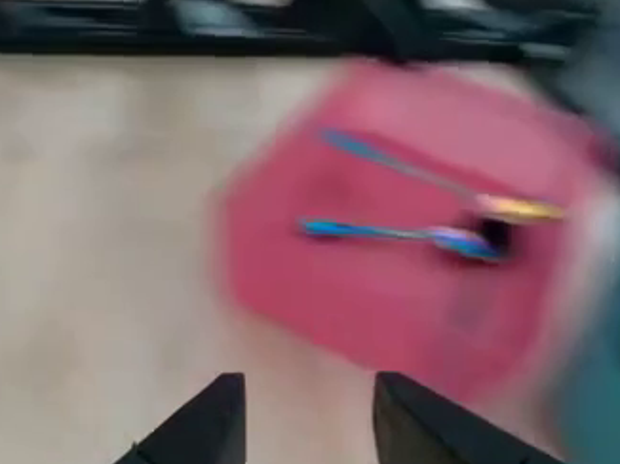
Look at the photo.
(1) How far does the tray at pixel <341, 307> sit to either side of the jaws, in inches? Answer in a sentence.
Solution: The left/right displacement of the tray at pixel <341, 307> relative to the tool tip is 1.5 inches to the right.
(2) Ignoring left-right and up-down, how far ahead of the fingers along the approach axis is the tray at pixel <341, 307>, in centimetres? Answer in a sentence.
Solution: The approach-axis offset between the TCP and the tray at pixel <341, 307> is 20.7 centimetres.
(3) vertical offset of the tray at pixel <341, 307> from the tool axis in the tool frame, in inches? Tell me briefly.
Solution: Shift 2.7 inches down.
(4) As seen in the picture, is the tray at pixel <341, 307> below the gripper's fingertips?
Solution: No.
